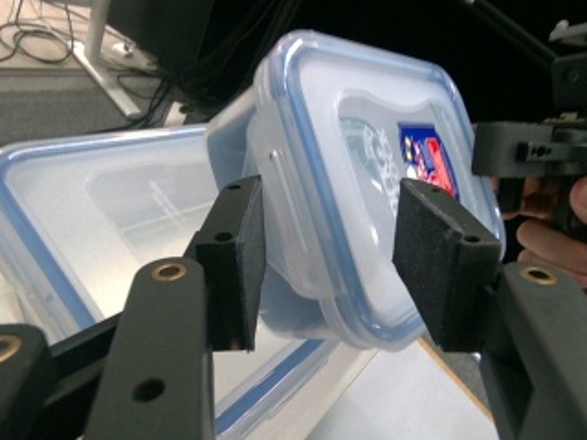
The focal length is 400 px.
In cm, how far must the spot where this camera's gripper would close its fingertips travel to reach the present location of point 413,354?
51.9

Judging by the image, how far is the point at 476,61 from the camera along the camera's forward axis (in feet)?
3.291

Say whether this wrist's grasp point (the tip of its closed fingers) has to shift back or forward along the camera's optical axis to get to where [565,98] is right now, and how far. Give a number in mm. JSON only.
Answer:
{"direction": "forward", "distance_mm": 117}

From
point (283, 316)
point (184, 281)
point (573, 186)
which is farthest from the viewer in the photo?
point (573, 186)

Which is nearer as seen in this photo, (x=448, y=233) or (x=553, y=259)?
(x=448, y=233)

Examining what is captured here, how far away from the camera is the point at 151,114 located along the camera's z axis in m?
1.718

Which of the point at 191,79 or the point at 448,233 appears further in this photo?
the point at 191,79

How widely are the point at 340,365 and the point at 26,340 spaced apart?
0.466 meters

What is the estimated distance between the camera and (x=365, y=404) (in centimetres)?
46.8

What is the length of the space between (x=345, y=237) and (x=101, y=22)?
77.08 inches

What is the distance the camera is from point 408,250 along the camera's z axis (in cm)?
9.3

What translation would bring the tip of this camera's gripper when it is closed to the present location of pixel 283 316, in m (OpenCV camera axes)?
(-0.016, 0.031, 0.025)

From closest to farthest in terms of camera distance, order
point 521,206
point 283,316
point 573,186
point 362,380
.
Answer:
point 283,316, point 573,186, point 521,206, point 362,380

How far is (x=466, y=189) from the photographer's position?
179mm

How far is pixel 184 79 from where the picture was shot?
187.6cm

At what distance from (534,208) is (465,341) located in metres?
0.199

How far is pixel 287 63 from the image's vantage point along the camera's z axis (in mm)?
99

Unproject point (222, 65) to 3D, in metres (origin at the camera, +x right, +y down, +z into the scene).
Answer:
(-0.312, -0.688, 1.773)

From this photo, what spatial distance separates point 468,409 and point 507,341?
57.6 centimetres

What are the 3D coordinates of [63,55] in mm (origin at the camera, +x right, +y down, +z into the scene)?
(-994, -711, 1739)

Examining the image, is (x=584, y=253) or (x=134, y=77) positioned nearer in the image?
(x=584, y=253)

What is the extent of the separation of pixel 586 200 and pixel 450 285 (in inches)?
6.30

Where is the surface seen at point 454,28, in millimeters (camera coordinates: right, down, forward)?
(415, -495, 1011)

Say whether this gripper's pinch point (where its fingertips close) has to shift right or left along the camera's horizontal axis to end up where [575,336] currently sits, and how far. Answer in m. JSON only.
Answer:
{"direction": "right", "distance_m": 0.025}

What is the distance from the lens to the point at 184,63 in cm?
183.5

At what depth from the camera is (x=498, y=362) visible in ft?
0.228

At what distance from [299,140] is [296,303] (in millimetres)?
60
